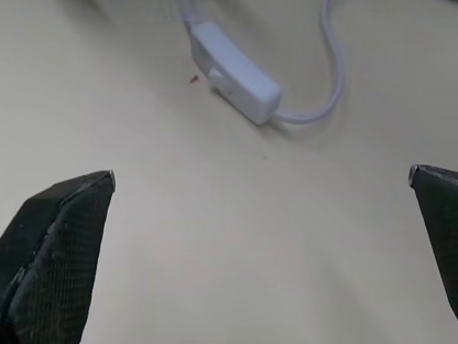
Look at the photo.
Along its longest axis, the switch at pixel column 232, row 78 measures 0.066 m.
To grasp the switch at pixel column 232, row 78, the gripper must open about 0.025 m.
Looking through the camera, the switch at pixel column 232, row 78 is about 0.227 m away.
